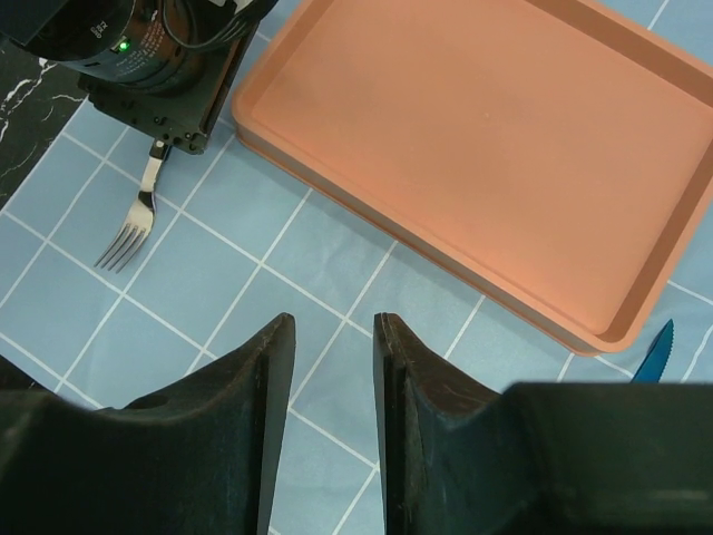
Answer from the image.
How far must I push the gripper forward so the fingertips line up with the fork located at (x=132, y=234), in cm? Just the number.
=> 17.3
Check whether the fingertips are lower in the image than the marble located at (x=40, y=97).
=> Yes
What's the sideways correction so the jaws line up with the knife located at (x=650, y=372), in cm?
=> right: 23.3
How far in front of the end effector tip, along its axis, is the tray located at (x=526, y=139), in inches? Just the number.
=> 8.6
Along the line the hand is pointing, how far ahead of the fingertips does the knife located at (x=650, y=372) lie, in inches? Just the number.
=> 2.6
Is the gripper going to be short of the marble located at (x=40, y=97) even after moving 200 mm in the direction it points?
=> Yes
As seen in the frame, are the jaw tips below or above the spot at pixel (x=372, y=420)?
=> Above
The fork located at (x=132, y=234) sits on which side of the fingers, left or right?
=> left
